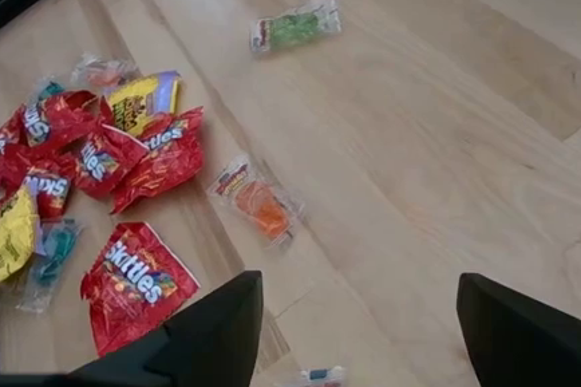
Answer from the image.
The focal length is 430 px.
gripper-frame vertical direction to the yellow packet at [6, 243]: down
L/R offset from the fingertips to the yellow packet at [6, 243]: 23.9 centimetres left
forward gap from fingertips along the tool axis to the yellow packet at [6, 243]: 18.7 centimetres
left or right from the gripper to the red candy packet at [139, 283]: left
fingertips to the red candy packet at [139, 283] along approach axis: 14.4 centimetres
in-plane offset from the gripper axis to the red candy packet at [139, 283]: 12.5 centimetres left, 8.4 centimetres down
